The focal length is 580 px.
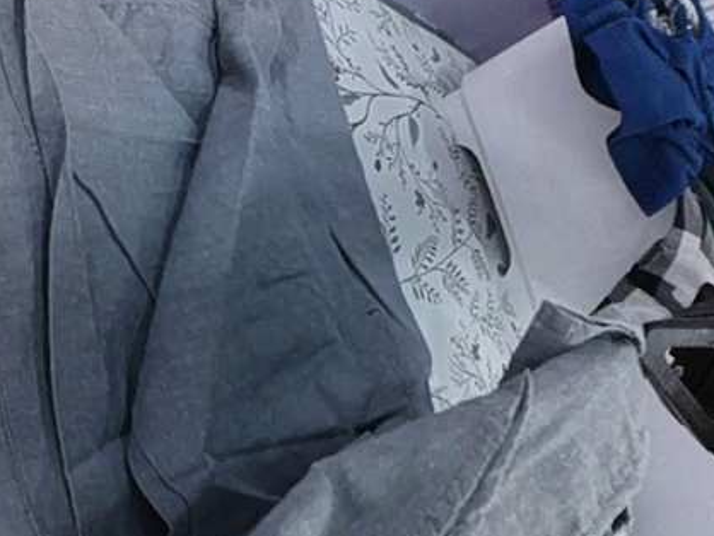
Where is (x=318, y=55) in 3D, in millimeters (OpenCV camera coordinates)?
(-21, -131, 344)

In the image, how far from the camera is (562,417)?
14.1 centimetres

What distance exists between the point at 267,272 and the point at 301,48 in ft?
0.535

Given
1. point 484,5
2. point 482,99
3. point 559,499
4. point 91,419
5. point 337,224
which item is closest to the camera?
point 559,499

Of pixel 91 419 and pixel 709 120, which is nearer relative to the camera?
pixel 91 419

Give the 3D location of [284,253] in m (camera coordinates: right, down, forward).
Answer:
(-0.031, -0.006, 0.247)

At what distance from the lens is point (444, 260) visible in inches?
15.92

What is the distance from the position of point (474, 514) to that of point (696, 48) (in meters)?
0.388

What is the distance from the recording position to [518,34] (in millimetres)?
625

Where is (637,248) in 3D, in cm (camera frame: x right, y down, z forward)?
(20.0, -1.5, 38.2)

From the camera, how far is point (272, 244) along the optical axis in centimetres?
24.1

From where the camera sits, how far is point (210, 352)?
18.7cm

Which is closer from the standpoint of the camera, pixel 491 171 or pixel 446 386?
pixel 446 386

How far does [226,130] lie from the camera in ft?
0.723

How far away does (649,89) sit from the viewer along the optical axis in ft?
1.104

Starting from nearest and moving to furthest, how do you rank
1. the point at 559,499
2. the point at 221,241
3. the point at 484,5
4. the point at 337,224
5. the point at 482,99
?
the point at 559,499 → the point at 221,241 → the point at 337,224 → the point at 482,99 → the point at 484,5

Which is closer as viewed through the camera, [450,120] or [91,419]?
[91,419]

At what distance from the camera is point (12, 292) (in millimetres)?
149

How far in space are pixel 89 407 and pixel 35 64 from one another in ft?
0.390

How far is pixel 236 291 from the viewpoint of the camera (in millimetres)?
210

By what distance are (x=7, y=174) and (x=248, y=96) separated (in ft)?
0.346

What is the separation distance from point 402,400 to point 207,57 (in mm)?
195

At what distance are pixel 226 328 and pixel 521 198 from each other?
0.319 meters
